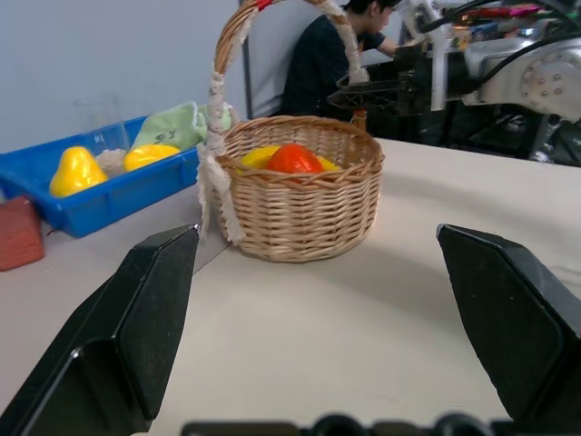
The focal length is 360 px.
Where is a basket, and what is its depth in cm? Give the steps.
Location: (281, 217)
Edge pixels: (210, 119), (381, 150)
Apparent span = sqrt((381 - 210)^2 + (150 - 119)^2) = 174 px
Physical span ≈ 17.3 cm
Depth = focal length * physical span / apparent span = 360 * 17.3 / 174 = 35.8 cm
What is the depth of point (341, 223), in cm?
35.5
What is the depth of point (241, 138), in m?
0.474
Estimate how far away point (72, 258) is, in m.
0.408
